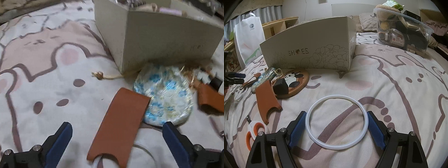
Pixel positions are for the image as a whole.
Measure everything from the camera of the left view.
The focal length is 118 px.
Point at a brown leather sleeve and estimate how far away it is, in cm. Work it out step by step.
Pixel: (119, 128)
Opposite edges: (101, 122), (136, 134)
Span in pixels = sqrt((136 - 101)^2 + (134 - 122)^2) = 37 px
Real span: about 4.5 cm
Distance = focal length * real span / span in pixels = 118 * 4.5 / 37 = 14.4 cm
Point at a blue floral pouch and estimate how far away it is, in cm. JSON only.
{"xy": [165, 101], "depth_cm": 17.3}
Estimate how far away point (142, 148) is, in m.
0.134
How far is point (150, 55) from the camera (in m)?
0.187
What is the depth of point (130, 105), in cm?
14.9
